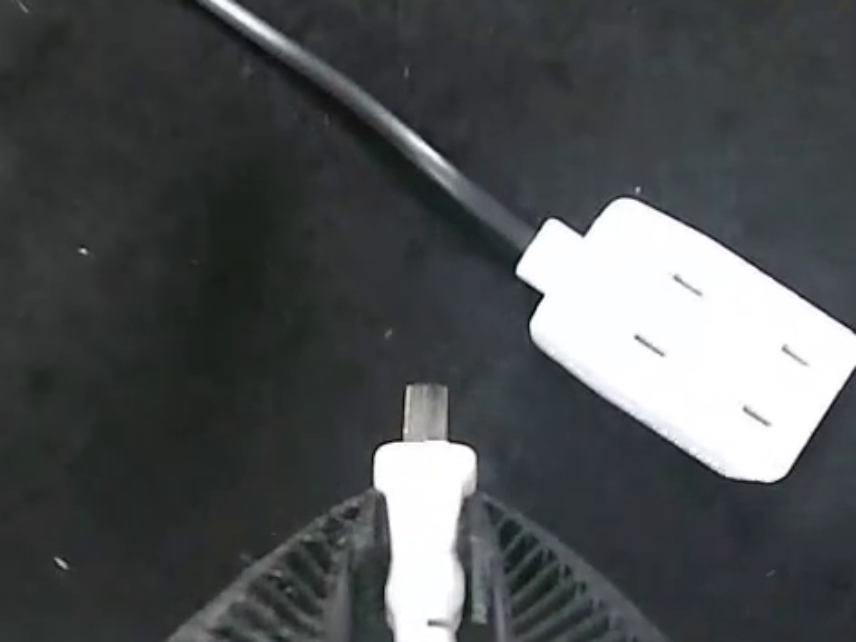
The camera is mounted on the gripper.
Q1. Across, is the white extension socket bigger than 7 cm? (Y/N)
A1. N

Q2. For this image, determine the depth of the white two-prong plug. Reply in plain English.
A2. The z-distance from the camera to the white two-prong plug is 12.4 cm.

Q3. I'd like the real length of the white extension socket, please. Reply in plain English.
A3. The object referred to as the white extension socket is roughly 5.7 cm long.

